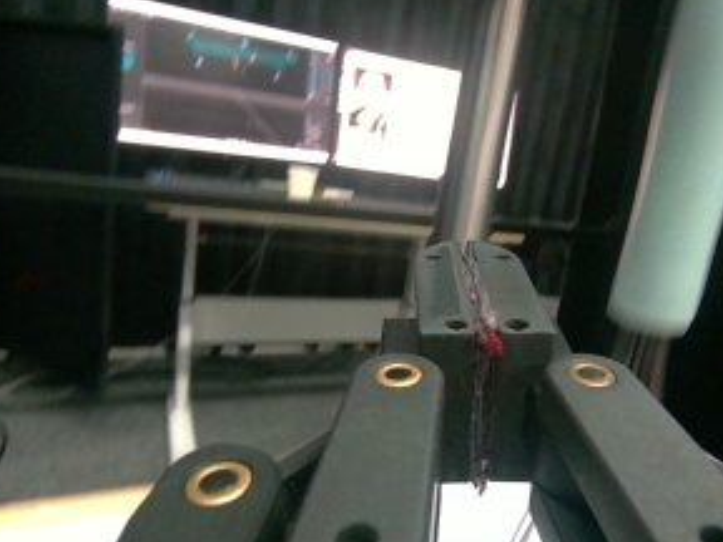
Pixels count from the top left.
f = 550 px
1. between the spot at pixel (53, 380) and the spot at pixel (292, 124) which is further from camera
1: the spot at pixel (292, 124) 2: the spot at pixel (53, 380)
2
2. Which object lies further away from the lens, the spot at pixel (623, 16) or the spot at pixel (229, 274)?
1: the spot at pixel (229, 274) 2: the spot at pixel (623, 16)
1
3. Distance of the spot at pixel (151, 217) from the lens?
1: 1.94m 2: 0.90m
1
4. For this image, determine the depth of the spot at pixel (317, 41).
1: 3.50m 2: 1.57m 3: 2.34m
2
